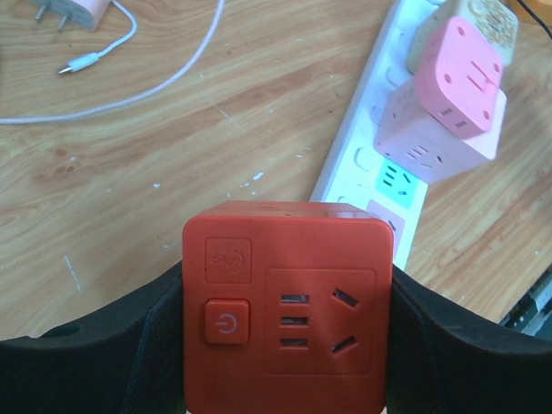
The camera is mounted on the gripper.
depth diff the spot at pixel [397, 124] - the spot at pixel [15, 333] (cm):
5.6
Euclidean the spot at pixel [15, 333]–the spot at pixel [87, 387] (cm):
19.4
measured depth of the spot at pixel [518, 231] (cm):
37.0
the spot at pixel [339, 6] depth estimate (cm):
35.2
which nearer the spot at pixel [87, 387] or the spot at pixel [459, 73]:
spot at pixel [87, 387]
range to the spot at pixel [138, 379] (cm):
7.5
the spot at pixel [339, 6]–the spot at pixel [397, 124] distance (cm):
15.2
